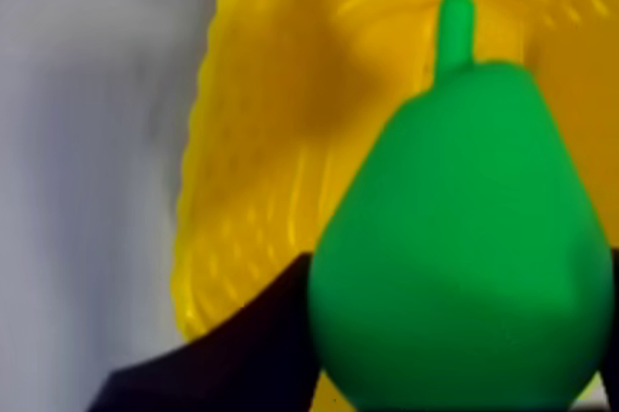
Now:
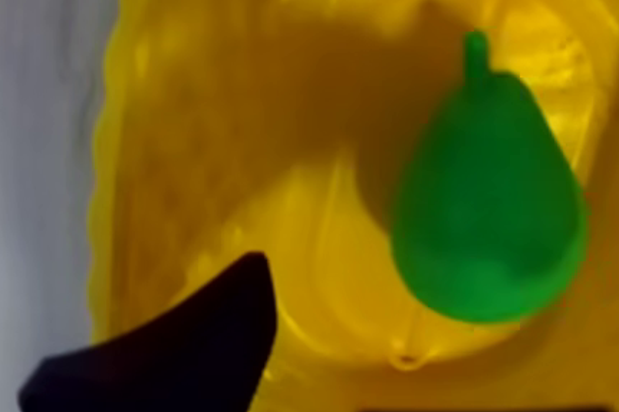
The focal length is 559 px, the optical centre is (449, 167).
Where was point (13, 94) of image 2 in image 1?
[104, 100]
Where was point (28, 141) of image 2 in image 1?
[113, 133]
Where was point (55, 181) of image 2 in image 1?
[132, 161]
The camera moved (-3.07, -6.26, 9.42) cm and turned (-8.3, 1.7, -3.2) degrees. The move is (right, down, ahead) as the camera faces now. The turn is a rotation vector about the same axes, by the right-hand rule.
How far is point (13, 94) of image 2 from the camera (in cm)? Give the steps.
In image 1: (104, 100)
Lens distortion: too large to triangulate
Depth by eye ≈ 18.1 cm
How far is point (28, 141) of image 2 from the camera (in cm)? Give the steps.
In image 1: (113, 133)
Lens distortion: too large to triangulate
Depth by eye ≈ 18.7 cm
